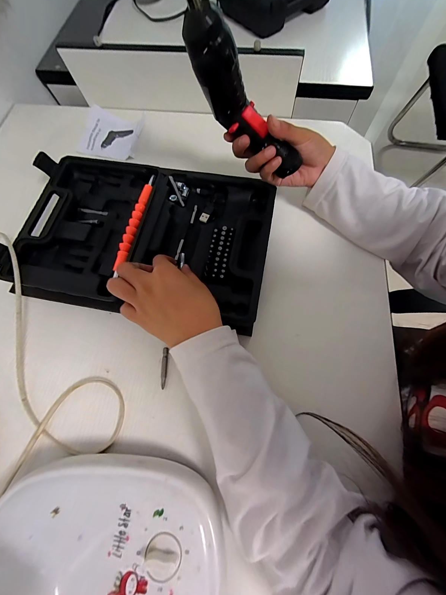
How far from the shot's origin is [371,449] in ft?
0.60

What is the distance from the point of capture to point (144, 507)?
0.23m

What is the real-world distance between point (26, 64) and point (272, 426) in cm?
79.5

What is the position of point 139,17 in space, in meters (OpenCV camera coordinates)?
(-0.196, -0.674, 0.523)

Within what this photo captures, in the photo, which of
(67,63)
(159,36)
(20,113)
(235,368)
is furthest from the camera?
(159,36)

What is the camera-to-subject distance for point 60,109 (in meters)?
0.46

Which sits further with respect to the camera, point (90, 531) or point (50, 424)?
point (50, 424)

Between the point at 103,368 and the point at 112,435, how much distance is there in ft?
0.25

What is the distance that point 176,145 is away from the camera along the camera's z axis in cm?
41.2

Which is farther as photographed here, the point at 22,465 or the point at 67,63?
the point at 67,63

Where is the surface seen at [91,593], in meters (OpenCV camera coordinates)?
(-0.105, 0.236, 0.214)

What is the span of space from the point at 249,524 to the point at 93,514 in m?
0.14

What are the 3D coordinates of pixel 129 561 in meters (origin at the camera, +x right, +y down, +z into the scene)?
(-0.076, 0.218, 0.219)

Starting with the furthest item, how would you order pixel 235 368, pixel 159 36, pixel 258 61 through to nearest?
pixel 159 36
pixel 258 61
pixel 235 368

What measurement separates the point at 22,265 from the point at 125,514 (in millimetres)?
306

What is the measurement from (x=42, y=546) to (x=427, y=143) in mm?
1933

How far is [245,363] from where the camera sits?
0.728 ft

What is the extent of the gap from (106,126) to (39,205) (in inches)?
8.04

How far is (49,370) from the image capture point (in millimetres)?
319

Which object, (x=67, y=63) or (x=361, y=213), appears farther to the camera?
(x=67, y=63)

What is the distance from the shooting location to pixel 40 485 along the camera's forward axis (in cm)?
24.1

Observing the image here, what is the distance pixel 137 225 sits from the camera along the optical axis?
0.33m

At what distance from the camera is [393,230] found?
0.30 m
